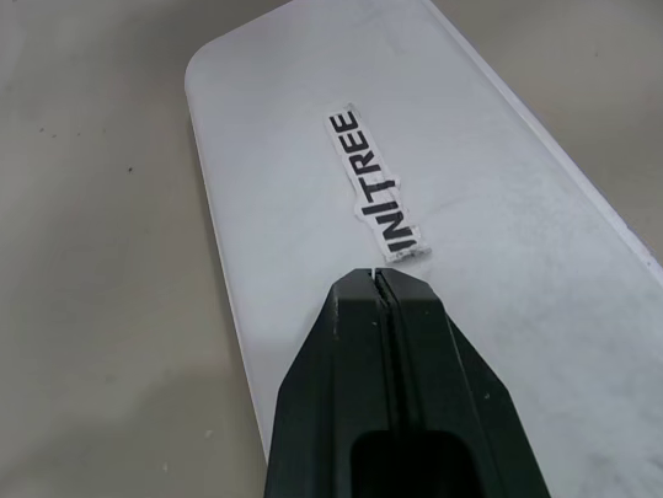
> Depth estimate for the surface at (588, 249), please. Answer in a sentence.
The range from the camera to the surface at (588, 249) is 9.5 cm.
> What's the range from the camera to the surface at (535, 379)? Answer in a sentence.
The surface at (535, 379) has a depth from the camera of 8.8 cm.
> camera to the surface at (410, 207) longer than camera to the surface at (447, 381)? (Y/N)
Y
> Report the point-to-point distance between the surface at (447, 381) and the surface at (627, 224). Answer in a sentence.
Between the surface at (447, 381) and the surface at (627, 224), the distance is 7.1 cm.
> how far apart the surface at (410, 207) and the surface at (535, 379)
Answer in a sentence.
The straight-line distance between the surface at (410, 207) and the surface at (535, 379) is 4.6 cm.
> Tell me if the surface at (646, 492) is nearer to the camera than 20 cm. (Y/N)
Y
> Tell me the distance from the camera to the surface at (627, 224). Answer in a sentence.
The distance from the camera to the surface at (627, 224) is 10.6 cm.
